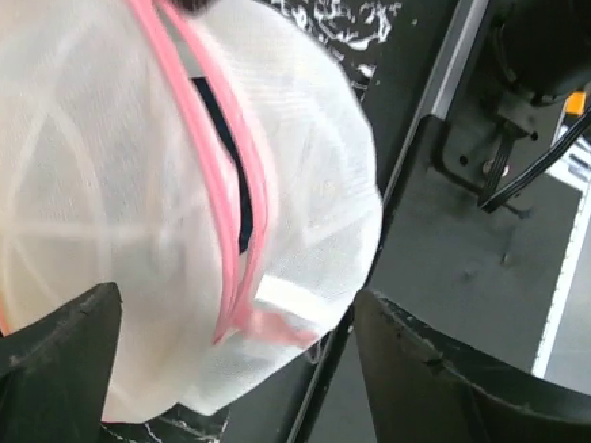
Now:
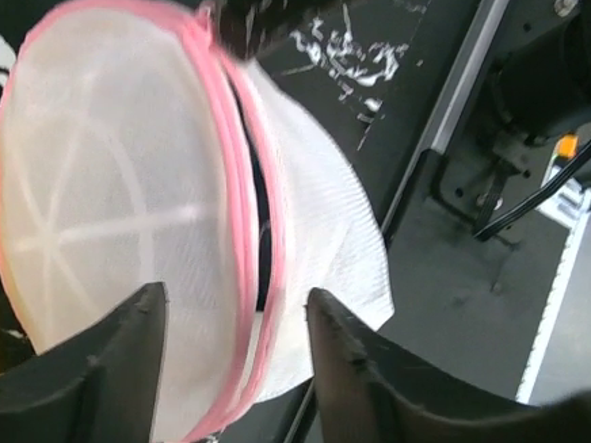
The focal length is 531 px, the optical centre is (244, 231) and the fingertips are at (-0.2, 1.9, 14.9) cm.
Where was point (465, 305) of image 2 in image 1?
[474, 280]
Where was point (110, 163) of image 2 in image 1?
[64, 138]
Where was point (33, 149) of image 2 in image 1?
out of view
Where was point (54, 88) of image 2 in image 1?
[1, 64]
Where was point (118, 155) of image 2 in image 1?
[71, 128]
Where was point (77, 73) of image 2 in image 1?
[23, 45]
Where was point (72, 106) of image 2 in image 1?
[20, 80]
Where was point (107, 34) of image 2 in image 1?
out of view
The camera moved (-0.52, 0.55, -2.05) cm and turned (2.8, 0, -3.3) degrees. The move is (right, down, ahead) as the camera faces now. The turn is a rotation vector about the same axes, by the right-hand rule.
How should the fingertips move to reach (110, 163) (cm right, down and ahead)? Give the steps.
Match in image 1: (64, 138)
Lens distortion: small
Corrected for the turn = (64, 138) rotated by (-2.8, 0, 3.3) degrees = (70, 154)
Parallax in x = 70 - 110 = -40 px
Pixels from centre = 70 - 244 = -174 px
Depth = (focal length * move right - pixels from centre * move ahead) / parallax = (531 * (-0.52) - (-174) * (-2.05)) / (-40) = (-276.12 - 356.7) / (-40) = -632.82 / (-40) = 15.8 cm
Right of the camera = (x - centre x) * depth / focal length = (110 - 244) * 15.8 / 531 = -4.0 cm
Down from the camera = (y - centre y) * depth / focal length = (163 - 231) * 15.8 / 531 = -2.0 cm
From the fingertips = (right, down, depth) - fingertips = (-4.0, -2.0, 15.8) - (-0.2, 1.9, 14.9) = (-3.8, -3.9, 0.9) cm
Is that point where the fingertips would close? no
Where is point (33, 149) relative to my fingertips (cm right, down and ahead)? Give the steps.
Match in image 1: out of view, so can't triangulate
Depth: about 18.3 cm
Right of the camera = (x - centre x) * depth / focal length = (33 - 244) * 18.3 / 531 = -7.3 cm
Down from the camera = (y - centre y) * depth / focal length = (149 - 231) * 18.3 / 531 = -2.8 cm
From the fingertips = (right, down, depth) - fingertips = (-7.3, -2.8, 18.3) - (-0.2, 1.9, 14.9) = (-7.1, -4.7, 3.4) cm
Is that point where the fingertips would close? no
